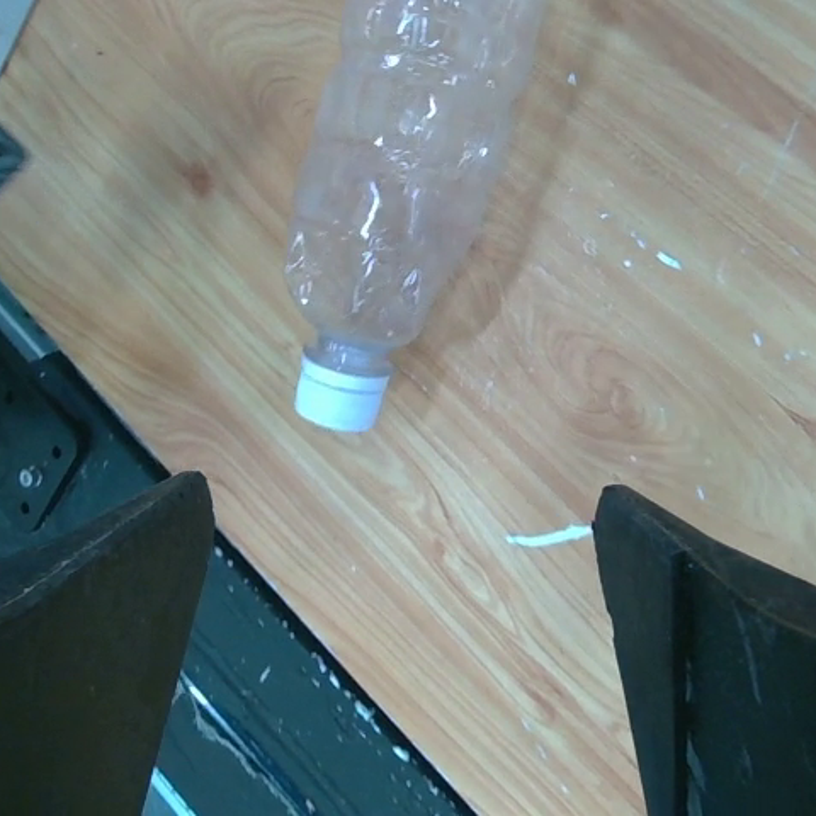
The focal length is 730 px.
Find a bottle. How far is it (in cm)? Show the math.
Position in the image: (434, 68)
Opposite edges: (299, 177), (480, 226)
Size in the image = √((480 − 299)² + (226 − 177)²) = 188 px
Actual size ≈ 6.1 cm
Depth = focal length × actual size / size in the image = 730 × 6.1 / 188 = 23.7 cm
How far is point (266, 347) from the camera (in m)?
0.310
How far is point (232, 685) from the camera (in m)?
0.340
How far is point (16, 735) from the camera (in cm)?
8.2
